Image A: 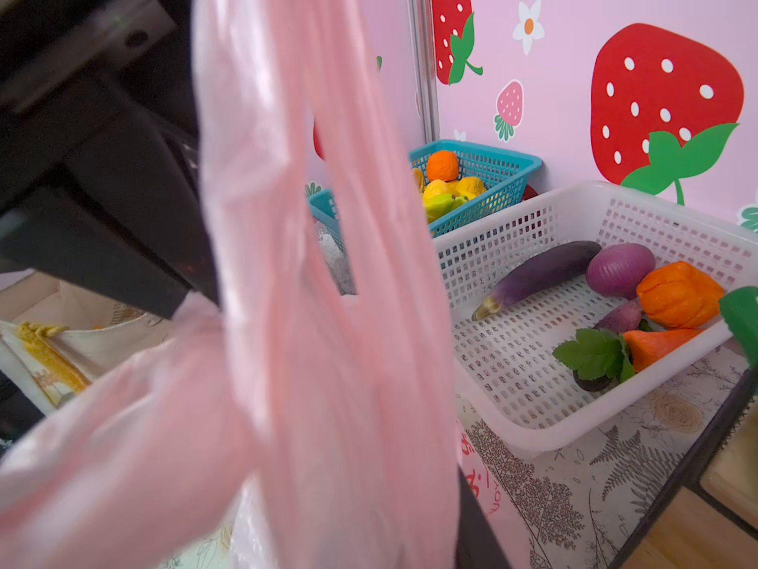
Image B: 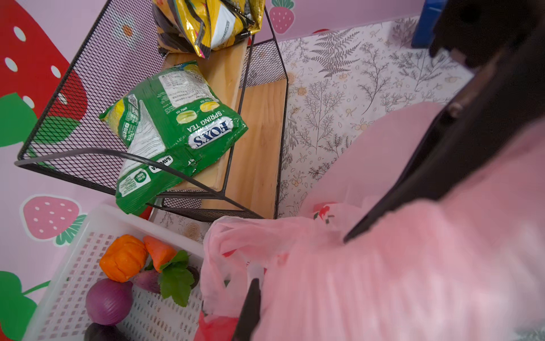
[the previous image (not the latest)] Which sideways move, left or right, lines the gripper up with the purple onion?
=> Right.
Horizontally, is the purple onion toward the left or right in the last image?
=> Left.
